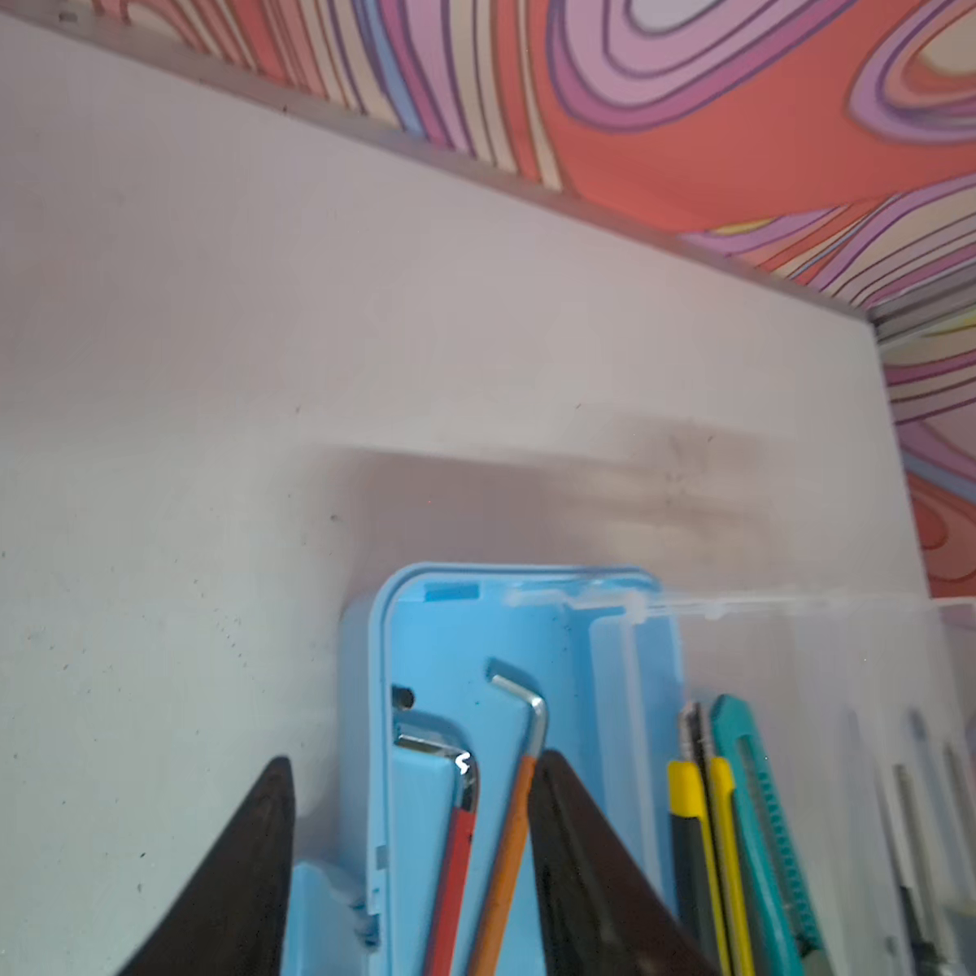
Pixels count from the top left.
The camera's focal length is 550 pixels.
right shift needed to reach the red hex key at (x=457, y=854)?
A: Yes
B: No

A

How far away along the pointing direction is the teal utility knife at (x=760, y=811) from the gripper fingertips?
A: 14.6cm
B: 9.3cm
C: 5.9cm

B

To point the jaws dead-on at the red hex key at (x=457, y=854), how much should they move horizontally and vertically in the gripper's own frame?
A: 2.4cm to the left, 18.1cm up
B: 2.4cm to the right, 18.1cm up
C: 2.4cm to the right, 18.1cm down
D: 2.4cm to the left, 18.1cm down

C

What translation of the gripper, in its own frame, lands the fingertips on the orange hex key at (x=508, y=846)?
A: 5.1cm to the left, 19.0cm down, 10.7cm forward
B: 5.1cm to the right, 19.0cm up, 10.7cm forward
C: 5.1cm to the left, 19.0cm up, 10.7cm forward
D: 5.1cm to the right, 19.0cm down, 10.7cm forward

D

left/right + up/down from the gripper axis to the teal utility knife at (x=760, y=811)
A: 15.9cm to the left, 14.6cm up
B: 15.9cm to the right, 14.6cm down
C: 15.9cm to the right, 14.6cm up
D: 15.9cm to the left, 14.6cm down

B

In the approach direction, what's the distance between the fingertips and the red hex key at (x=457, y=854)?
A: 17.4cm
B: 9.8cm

B

